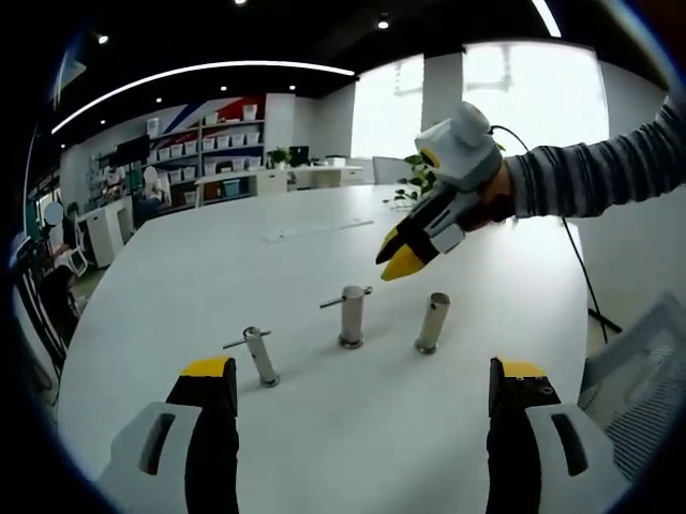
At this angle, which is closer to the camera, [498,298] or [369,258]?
[498,298]

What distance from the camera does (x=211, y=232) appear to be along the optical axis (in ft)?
1.655

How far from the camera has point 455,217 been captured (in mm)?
199

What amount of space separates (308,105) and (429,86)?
3.630 m

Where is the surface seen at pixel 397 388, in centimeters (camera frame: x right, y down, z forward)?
(3.5, 11.2, 17.7)

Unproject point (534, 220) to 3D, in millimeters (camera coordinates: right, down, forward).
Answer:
(1000, -239, 981)

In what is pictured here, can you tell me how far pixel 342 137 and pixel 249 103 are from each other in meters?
2.491

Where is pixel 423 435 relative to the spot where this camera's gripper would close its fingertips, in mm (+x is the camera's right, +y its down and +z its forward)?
(48, 76, 18)

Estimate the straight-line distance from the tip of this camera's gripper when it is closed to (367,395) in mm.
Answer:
77

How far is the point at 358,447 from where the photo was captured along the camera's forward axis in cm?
12.6

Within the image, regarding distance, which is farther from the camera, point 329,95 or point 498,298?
point 329,95

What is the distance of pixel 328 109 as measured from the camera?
14.997ft

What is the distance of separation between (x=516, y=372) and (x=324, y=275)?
0.989ft

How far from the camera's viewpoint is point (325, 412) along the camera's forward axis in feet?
0.499

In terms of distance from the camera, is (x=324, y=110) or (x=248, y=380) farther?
(x=324, y=110)

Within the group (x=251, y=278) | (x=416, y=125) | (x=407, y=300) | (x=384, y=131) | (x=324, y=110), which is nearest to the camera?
(x=407, y=300)

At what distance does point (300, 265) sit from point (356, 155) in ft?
14.350

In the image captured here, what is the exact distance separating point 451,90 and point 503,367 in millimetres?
3163

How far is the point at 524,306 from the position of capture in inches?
11.17

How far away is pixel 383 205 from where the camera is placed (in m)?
0.828

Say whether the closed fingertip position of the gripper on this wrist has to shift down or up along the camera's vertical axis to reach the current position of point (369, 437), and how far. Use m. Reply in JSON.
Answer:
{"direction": "down", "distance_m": 0.073}

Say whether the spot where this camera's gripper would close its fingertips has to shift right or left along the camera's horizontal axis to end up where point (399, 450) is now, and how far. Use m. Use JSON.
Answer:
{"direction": "right", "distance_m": 0.027}

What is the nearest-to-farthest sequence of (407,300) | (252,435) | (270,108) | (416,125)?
(252,435)
(407,300)
(416,125)
(270,108)

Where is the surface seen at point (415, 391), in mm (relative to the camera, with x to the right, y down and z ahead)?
(51, 114, 173)

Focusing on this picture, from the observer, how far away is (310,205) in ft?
2.567

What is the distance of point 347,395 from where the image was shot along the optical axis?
169 mm

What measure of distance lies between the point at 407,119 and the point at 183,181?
15.081 ft
